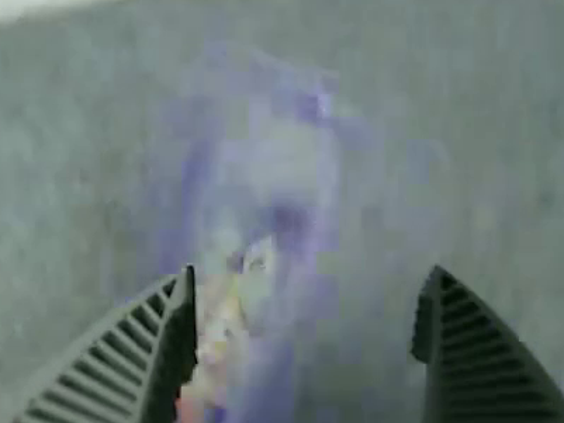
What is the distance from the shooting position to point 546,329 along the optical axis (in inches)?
16.26

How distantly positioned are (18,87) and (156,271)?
16.6cm

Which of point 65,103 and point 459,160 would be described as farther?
point 459,160

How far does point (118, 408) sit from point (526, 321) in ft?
1.22

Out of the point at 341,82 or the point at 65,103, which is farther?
the point at 341,82

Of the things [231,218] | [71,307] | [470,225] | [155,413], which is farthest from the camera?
[470,225]

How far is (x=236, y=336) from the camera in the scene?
366 millimetres

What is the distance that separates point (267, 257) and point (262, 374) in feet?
0.24

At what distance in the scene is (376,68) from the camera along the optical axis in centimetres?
50.6

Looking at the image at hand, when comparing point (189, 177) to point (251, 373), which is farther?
point (189, 177)

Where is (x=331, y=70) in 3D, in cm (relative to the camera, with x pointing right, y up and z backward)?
(3.8, 11.0, -49.4)

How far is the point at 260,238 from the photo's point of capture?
402mm

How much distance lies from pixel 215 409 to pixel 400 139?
0.24m

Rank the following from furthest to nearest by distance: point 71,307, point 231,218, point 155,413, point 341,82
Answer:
point 341,82 → point 231,218 → point 71,307 → point 155,413

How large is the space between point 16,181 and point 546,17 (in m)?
0.48

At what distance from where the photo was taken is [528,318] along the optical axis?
1.360 ft

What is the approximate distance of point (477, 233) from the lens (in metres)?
0.44

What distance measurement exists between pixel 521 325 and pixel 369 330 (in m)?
0.10

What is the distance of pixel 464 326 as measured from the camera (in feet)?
0.36

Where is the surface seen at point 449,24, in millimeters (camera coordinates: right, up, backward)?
(145, 162, -553)

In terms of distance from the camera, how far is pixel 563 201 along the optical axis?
18.56 inches

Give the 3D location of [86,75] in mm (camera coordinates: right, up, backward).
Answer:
(-138, 97, -440)

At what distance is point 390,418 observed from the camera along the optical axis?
362 mm
